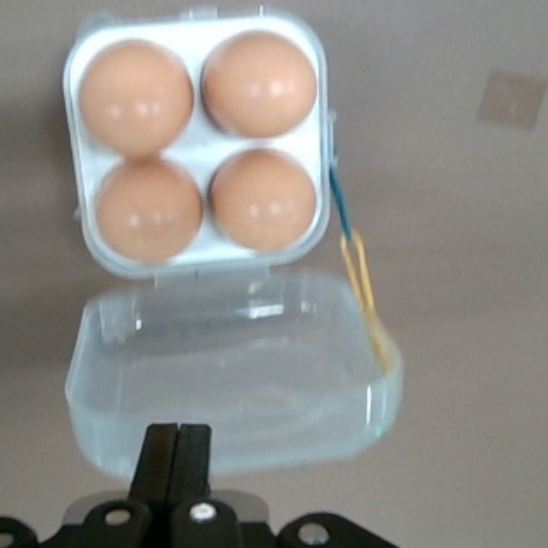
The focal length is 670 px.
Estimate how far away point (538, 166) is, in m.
0.32
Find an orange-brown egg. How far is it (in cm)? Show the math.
Pixel: (262, 193)
Edge pixels: (211, 200), (316, 200)
Size in pixels = 316 − 211 = 105 px
Real size ≈ 4.0 cm
Depth = focal length × real size / size in pixels = 670 × 4.0 / 105 = 25.5 cm
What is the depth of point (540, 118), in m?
0.31
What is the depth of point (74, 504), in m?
0.35
